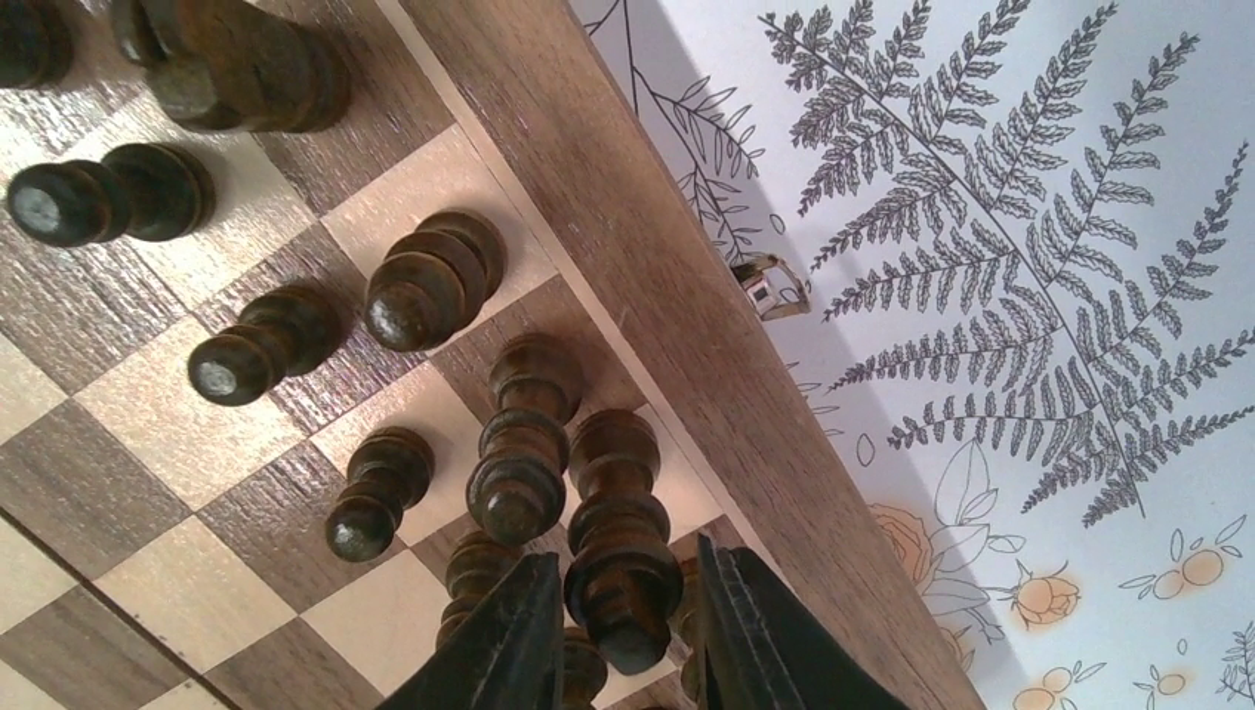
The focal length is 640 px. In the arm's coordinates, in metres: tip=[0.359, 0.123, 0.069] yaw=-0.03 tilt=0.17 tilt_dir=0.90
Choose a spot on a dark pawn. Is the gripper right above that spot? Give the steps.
Dark pawn: at (141, 193)
Spot straight below the gripper: (642, 586)
Error right in the picture ~ -0.072 m
Error up in the picture ~ 0.058 m
Picture right, in the arm's axes = (cos(yaw), sin(yaw)) = (cos(-0.03), sin(-0.03)) = (1.000, -0.030)
Picture up, in the arm's axes = (-sin(yaw), cos(yaw)) = (0.030, 1.000)
Move = error right * picture right + error up * picture up = -0.072 * (1.000, -0.030) + 0.058 * (0.030, 1.000) = (-0.070, 0.060) m
Target = tip + move = (0.359, 0.123) + (-0.070, 0.060) = (0.289, 0.183) m
Length of the move = sqrt((-0.070)**2 + 0.060**2) = 0.092 m
Lined up (within 0.02 m)? 0.092 >= 0.02, so no
